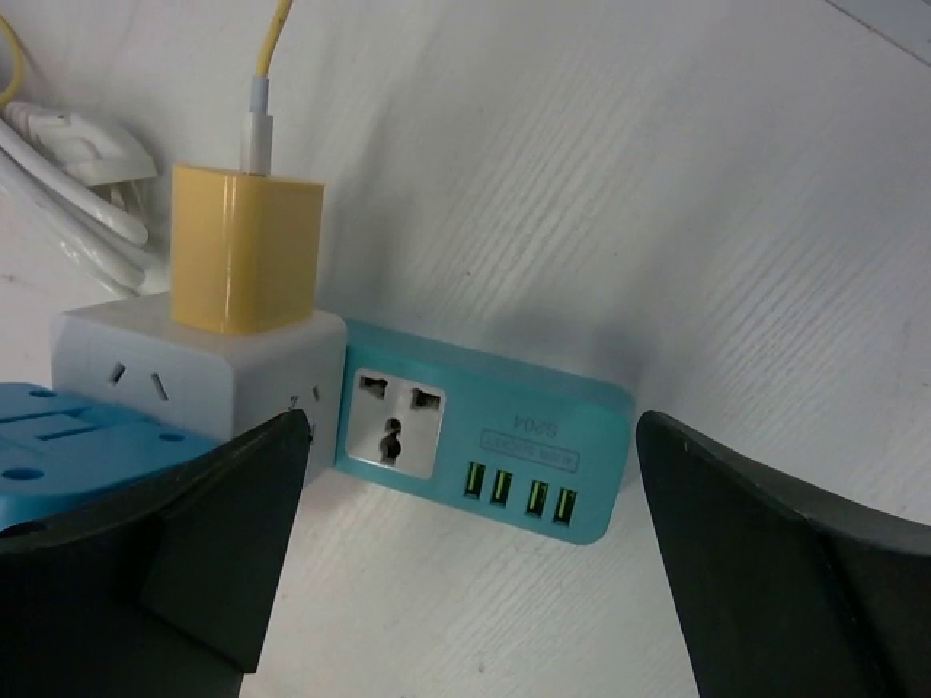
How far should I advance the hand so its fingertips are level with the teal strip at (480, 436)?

0.018 meters

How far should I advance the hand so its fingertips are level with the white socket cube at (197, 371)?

0.008 meters

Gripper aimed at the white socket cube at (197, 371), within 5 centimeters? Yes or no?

no

